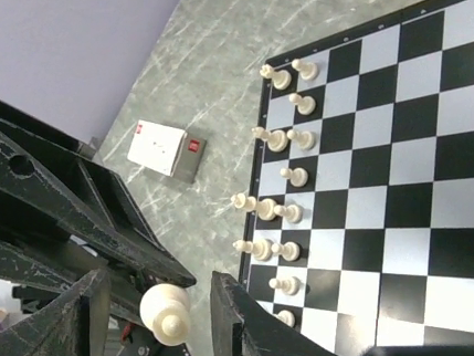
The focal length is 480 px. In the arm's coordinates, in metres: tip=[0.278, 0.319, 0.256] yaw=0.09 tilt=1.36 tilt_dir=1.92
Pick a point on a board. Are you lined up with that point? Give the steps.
Board: at (396, 231)
Where the gripper would land if lowered vertically: (470, 336)
Error right in the image ≈ -0.032 m
Error up in the image ≈ 0.074 m
Image right, in the arm's axes = (cos(yaw), sin(yaw)) = (cos(0.09), sin(0.09)) = (0.996, 0.090)
Image up, in the arm's axes = (-sin(yaw), cos(yaw)) = (-0.090, 0.996)
Move = error right × image right + error up × image up = -0.032 × (0.996, 0.090) + 0.074 × (-0.090, 0.996) = (-0.039, 0.071) m
Goal = tip + move = (0.278, 0.319) + (-0.039, 0.071) = (0.239, 0.390) m
Length of the move = √((-0.039)² + 0.071²) = 0.081 m
Lined up (within 0.02 m)? 0.081 ≥ 0.02, so no
